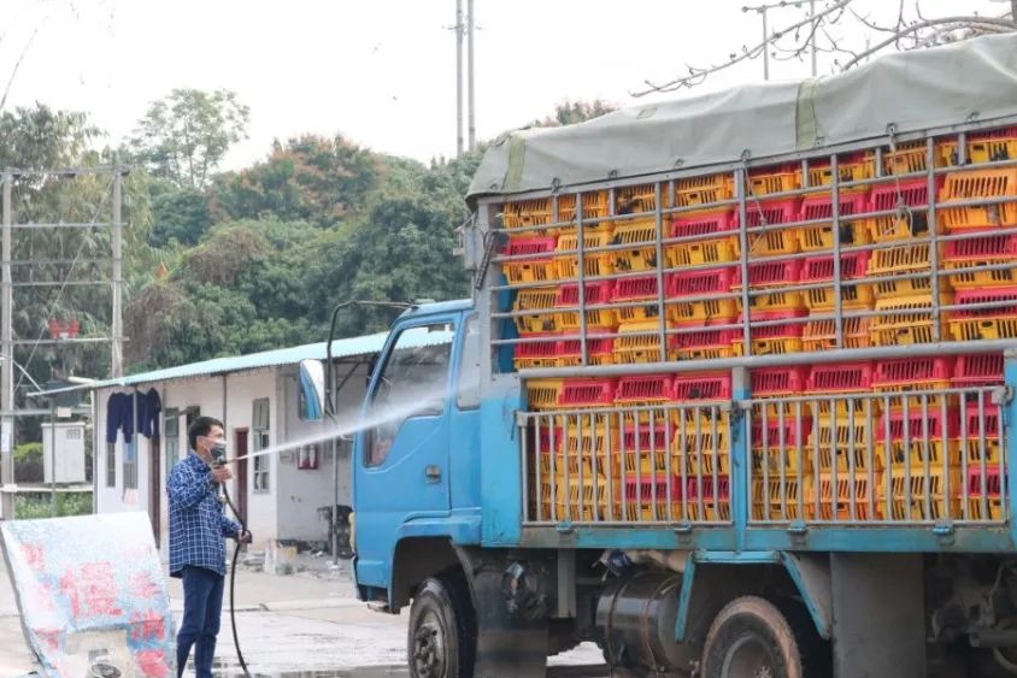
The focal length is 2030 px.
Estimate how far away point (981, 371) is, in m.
8.66
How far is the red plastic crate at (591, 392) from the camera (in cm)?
1078.9
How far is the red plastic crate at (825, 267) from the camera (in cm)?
940.6
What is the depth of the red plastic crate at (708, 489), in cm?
1000.4
